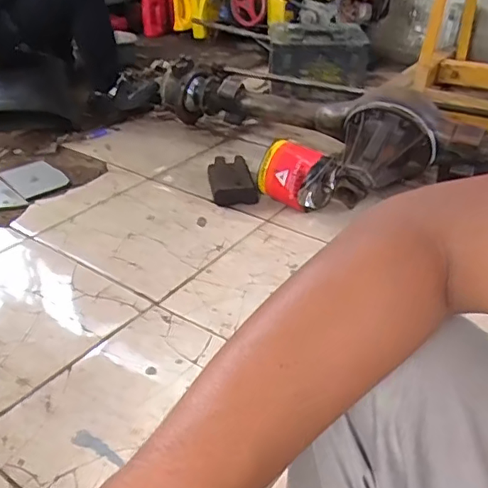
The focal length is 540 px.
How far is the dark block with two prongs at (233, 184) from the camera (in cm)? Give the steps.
Edge pixels: (209, 183), (256, 184)
Actual size ≈ 13.2 cm
Apparent size = √((256 − 209)² + (184 − 183)²) = 47 px
Distance from the camera = focal length × actual size / apparent size = 540 × 13.2 / 47 = 151.7 cm
